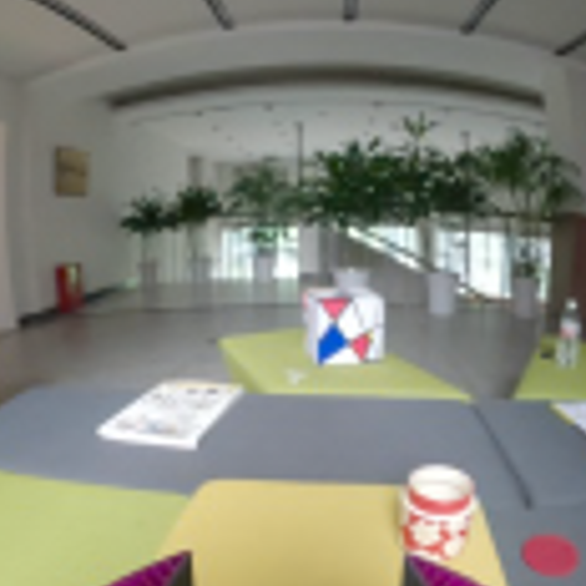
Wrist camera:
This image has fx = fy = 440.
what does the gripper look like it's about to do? probably pick up the cup
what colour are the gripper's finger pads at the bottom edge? They're purple.
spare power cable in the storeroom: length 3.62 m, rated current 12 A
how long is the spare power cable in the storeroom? The spare power cable is 3.62 m long.
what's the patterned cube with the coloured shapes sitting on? a green surface
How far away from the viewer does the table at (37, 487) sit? Around 0.68 m
